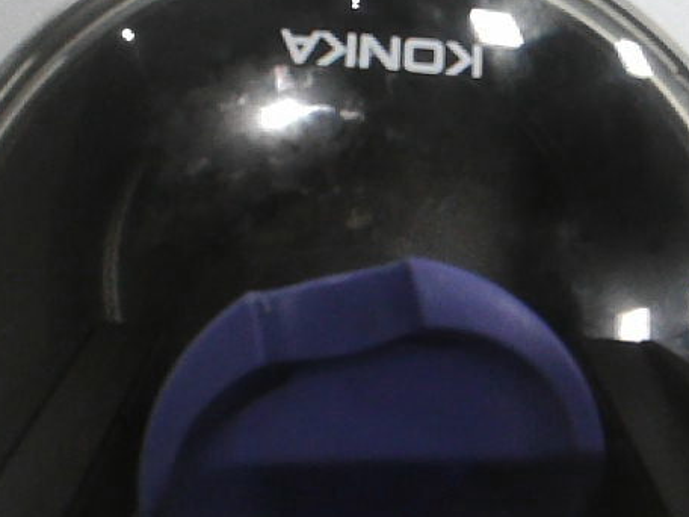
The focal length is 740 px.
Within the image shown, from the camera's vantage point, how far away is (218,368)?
8.8 centimetres

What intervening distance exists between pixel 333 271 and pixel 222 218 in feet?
0.087

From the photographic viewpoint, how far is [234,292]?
16.3 cm

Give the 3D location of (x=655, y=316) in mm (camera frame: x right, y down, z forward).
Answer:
(64, 12, 153)

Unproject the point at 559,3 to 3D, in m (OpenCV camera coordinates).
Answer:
(0.042, -0.049, 0.140)

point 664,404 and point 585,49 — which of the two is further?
point 585,49

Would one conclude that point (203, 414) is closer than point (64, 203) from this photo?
Yes

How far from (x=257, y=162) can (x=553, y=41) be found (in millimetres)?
65

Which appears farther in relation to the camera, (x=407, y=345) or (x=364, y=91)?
(x=364, y=91)

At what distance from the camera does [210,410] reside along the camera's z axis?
88mm

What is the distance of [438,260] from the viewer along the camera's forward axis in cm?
16.7

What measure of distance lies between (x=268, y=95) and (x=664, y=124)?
0.079 metres

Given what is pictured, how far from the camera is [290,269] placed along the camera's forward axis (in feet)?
0.535

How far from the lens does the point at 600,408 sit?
0.095 metres

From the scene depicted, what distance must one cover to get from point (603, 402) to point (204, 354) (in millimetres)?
50

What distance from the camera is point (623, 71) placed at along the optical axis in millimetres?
142

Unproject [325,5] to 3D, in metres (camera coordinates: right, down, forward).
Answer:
(-0.004, -0.049, 0.141)

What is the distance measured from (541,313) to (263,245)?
6.3 centimetres

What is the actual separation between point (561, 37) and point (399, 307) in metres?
0.082

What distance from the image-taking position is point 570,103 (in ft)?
0.482

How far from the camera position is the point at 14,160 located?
14.5 cm
